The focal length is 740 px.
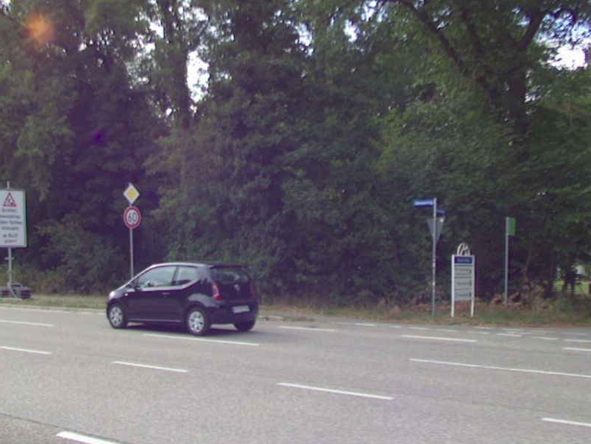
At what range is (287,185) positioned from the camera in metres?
26.0

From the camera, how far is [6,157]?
32.8m

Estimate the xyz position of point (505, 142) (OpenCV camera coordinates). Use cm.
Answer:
(681, -252, 2552)

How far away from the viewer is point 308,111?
84.2 ft

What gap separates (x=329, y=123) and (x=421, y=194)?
12.2 feet

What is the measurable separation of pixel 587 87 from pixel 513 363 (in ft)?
61.4

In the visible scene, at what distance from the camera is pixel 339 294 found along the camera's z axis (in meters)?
24.8

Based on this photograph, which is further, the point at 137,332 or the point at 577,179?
the point at 577,179

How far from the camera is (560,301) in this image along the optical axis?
25.0m

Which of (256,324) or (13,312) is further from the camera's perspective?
(13,312)

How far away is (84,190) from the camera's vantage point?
3334 centimetres

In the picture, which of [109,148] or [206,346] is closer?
[206,346]

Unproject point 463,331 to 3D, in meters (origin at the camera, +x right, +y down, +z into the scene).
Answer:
(3.68, 2.37, 17.00)

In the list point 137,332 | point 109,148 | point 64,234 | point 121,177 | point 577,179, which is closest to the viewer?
point 137,332

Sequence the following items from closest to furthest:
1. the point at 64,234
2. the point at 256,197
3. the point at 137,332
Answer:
the point at 137,332 → the point at 256,197 → the point at 64,234

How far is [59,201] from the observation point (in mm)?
32334

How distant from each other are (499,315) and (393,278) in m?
4.55

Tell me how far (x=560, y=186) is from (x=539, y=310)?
166 inches

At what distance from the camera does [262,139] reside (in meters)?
23.1

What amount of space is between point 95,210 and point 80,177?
368 cm

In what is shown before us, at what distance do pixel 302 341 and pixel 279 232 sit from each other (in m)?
10.4

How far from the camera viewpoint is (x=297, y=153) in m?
22.9

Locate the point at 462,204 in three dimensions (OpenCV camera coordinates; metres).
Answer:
(5.00, -0.50, 23.41)
